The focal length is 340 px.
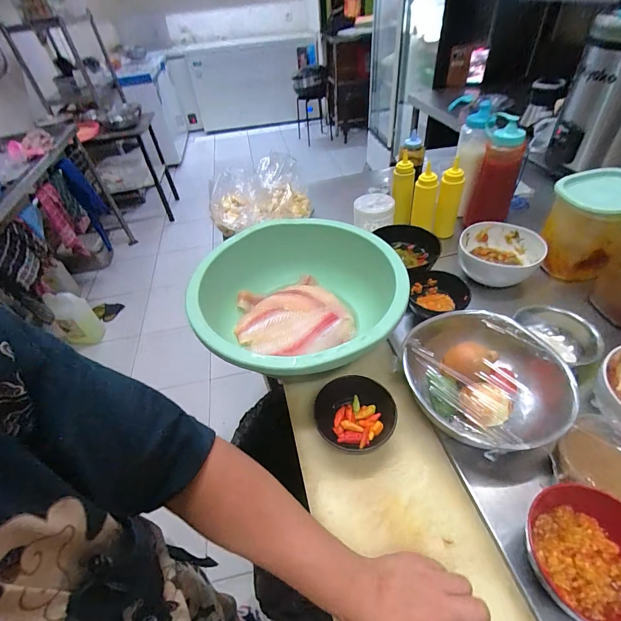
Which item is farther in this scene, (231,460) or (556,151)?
(556,151)

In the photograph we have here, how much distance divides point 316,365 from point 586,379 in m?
0.417

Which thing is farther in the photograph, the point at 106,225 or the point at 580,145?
the point at 106,225

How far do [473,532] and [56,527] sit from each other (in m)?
0.420

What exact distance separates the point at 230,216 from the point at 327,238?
0.285 meters

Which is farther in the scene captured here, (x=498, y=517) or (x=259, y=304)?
(x=259, y=304)

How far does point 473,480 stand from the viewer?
1.456 ft

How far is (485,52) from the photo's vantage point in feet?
4.873

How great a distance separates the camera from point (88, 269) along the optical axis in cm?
231.7

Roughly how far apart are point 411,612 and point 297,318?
41.4 centimetres

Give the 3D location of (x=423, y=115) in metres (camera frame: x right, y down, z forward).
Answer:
(0.547, -0.942, 1.659)

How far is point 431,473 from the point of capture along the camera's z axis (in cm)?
45.6

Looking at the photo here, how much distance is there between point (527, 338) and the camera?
51.0 centimetres

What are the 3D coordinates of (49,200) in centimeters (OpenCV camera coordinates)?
(-122.7, -51.8, 162.0)

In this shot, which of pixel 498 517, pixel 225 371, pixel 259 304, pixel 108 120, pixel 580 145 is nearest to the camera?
pixel 498 517

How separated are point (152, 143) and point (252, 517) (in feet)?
9.024

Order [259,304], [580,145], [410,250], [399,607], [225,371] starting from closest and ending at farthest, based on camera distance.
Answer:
[399,607], [259,304], [410,250], [580,145], [225,371]

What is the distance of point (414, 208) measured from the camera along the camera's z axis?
768 mm

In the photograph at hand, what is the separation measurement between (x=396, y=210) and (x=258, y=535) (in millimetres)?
693

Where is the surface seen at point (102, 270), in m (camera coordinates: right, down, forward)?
(-1.442, -0.275, 2.389)

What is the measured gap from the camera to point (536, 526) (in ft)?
1.237

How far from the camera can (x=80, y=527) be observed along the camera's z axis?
21.4cm

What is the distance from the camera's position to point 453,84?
1686 millimetres
